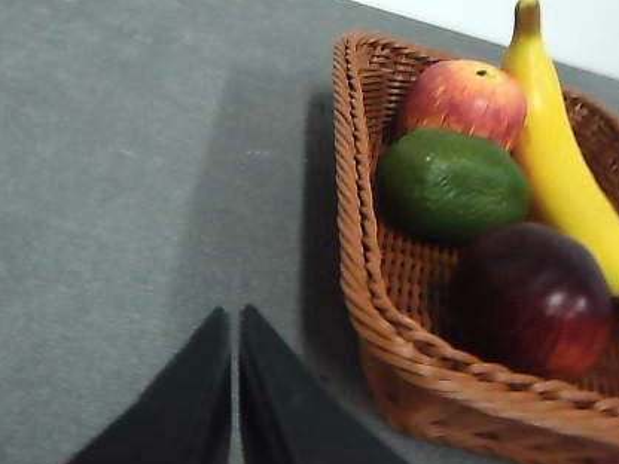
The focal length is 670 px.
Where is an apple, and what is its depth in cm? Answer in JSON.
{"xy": [467, 100], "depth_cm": 37.3}
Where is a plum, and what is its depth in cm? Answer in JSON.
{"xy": [537, 296], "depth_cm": 26.0}
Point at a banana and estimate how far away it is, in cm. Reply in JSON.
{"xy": [569, 164], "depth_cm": 37.7}
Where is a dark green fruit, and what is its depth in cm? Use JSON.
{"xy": [451, 182], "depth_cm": 32.7}
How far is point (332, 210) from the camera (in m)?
0.374
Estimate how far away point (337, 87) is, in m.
0.367
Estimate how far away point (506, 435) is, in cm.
24.9
